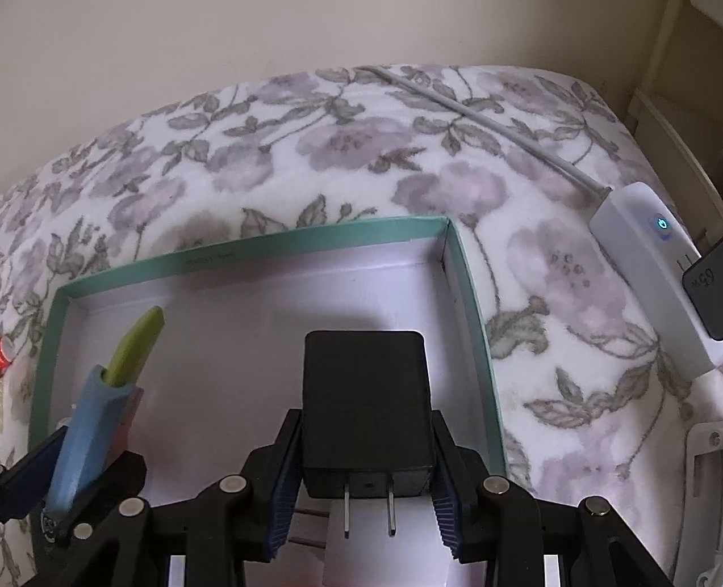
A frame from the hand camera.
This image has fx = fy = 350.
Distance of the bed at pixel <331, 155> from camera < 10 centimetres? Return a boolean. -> false
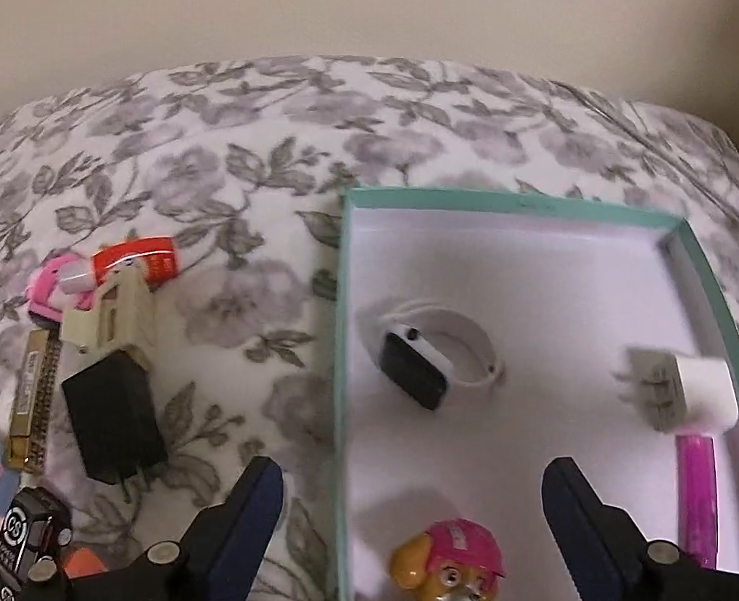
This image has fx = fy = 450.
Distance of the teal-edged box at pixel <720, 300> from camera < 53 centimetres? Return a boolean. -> true
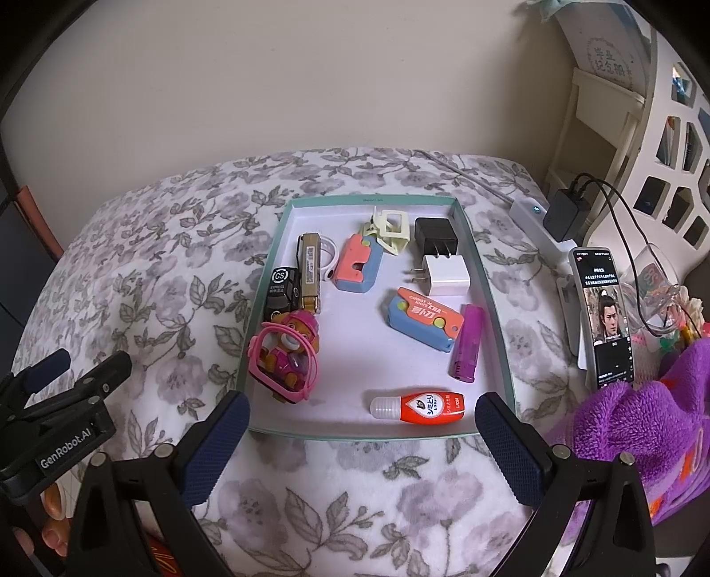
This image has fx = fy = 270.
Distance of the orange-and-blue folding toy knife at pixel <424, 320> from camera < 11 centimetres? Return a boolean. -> false
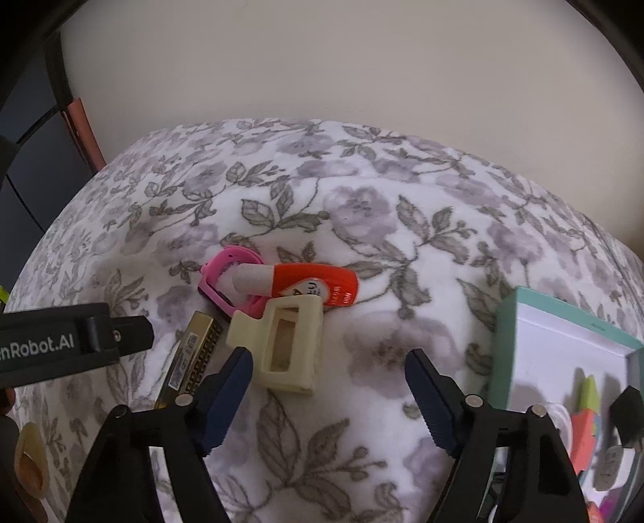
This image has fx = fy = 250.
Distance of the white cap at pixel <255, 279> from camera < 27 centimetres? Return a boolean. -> true
